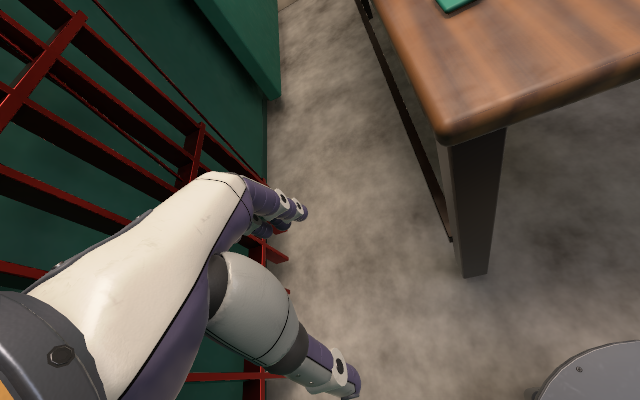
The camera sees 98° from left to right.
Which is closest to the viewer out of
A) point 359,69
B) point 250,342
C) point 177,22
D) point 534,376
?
point 250,342

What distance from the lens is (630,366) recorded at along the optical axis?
46.4cm

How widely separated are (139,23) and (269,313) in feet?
4.054

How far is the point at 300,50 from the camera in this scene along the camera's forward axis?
6.394 ft

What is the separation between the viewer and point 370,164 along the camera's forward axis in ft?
4.005

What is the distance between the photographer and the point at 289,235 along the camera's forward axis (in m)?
1.226

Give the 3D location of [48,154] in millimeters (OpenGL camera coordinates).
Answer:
(-566, 95, -587)

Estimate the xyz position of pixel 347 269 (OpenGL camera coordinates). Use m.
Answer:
(0.101, -0.256, -1.037)

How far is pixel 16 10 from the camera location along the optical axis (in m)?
0.620

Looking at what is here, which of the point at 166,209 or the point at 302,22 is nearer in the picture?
the point at 166,209

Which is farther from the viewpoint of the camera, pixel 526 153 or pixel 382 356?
pixel 526 153

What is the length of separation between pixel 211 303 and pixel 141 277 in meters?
0.025

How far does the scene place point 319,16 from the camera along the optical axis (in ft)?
6.778

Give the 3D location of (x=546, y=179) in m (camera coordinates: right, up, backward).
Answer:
(0.719, 0.065, -0.893)

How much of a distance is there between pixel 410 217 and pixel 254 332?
99.6 cm

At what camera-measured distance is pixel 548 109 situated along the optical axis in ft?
0.925

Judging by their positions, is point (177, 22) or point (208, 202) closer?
point (208, 202)

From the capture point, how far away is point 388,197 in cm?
110.6

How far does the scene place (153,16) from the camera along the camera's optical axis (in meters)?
1.045

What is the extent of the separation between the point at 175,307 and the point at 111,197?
76.8cm

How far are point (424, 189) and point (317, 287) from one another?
54.4cm

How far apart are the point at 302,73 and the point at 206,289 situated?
6.264ft

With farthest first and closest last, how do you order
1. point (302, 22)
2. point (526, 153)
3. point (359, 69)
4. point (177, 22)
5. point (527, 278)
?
1. point (302, 22)
2. point (359, 69)
3. point (177, 22)
4. point (526, 153)
5. point (527, 278)
